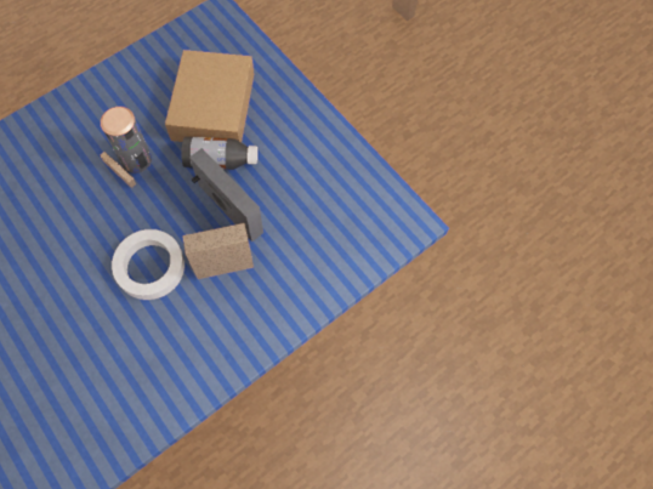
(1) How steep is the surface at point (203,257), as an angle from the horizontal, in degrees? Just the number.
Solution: 90
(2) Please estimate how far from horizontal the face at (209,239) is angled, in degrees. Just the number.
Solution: 0
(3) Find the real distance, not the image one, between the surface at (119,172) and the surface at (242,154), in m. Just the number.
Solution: 0.212
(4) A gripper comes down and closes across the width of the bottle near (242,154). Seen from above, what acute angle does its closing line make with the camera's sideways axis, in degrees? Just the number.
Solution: 89
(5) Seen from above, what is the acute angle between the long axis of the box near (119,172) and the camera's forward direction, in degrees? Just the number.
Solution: 51
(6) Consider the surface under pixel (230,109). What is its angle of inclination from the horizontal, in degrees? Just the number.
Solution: 0
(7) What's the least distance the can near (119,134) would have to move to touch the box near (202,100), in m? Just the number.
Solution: 0.043
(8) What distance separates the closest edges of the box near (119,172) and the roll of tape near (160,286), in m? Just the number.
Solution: 0.095
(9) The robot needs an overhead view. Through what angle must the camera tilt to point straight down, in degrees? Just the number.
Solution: 22
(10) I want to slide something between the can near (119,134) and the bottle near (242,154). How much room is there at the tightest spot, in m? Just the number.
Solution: 0.062
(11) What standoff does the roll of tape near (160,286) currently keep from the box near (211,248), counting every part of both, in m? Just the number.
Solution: 0.018
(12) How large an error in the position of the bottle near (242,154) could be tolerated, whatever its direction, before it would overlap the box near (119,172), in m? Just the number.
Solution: 0.086
